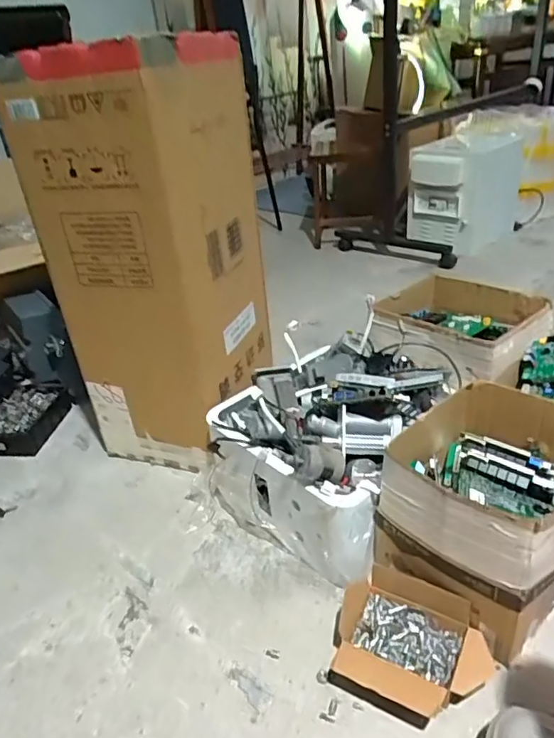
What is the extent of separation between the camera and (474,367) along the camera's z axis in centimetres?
102.8

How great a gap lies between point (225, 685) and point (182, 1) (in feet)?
8.804

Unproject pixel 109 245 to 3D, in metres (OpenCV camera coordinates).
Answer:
(-0.303, -0.223, 0.985)

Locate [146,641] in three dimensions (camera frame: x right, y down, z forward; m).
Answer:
(-0.216, 0.449, 0.877)

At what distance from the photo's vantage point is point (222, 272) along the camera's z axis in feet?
3.691

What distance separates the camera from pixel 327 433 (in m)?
0.966

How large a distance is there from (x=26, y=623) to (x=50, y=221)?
0.721 meters

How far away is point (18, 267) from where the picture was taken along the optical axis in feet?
4.809

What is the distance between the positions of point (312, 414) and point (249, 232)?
1.550 feet

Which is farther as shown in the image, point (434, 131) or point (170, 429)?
point (434, 131)

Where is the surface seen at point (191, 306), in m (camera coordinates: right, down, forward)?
(-0.167, -0.121, 1.060)

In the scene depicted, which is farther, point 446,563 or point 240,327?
point 240,327

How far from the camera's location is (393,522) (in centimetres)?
85.6

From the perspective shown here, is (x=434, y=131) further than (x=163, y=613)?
Yes

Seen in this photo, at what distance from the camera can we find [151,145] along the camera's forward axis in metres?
0.876

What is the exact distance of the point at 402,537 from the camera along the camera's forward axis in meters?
0.849

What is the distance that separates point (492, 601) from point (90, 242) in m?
0.888

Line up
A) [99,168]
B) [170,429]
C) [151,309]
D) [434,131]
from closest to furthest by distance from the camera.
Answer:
[99,168] < [151,309] < [170,429] < [434,131]

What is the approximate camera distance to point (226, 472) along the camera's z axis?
1108mm

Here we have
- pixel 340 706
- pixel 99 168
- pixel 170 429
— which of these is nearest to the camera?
pixel 340 706

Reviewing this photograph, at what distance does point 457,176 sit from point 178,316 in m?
1.343

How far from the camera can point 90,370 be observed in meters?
1.162

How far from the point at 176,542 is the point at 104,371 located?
0.388m
